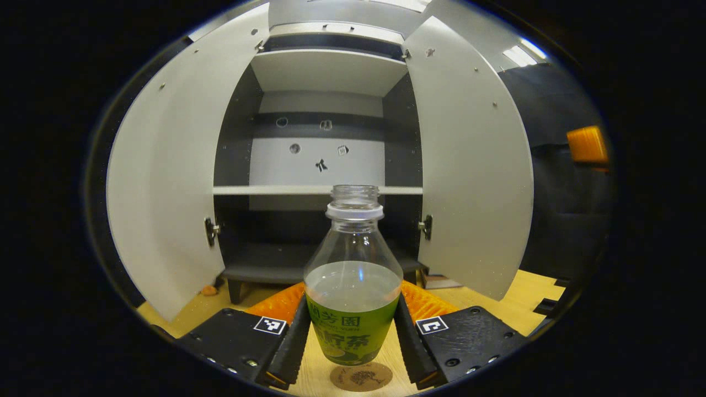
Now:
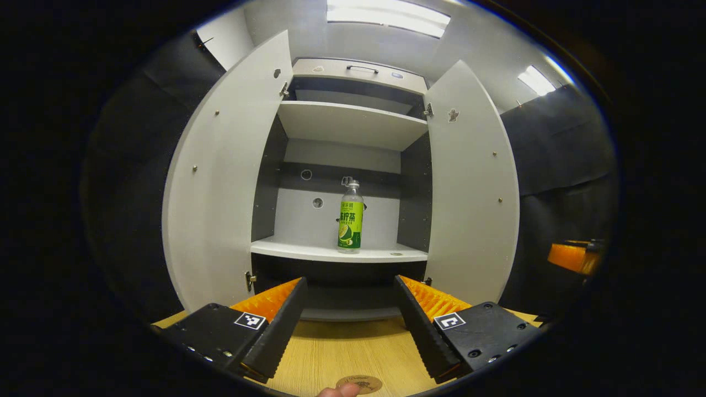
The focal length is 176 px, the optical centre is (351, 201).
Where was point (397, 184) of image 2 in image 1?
[380, 128]
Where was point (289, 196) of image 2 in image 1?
[264, 144]
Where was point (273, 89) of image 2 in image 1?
[248, 43]
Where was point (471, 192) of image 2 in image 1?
[460, 108]
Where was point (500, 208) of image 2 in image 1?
[495, 114]
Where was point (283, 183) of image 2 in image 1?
[258, 133]
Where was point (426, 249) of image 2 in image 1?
[419, 183]
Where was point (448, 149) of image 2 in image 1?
[429, 79]
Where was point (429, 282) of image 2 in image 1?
[429, 222]
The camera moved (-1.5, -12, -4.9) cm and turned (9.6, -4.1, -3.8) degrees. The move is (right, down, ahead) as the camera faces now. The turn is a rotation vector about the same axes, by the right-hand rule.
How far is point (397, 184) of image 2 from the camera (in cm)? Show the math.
Same point in image 1: (380, 128)
Lens distortion: too large to triangulate
Depth by eye ≈ 70.6 cm
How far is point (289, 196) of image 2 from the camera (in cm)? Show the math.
Same point in image 1: (264, 144)
Lens distortion: too large to triangulate
Depth by eye ≈ 63.9 cm
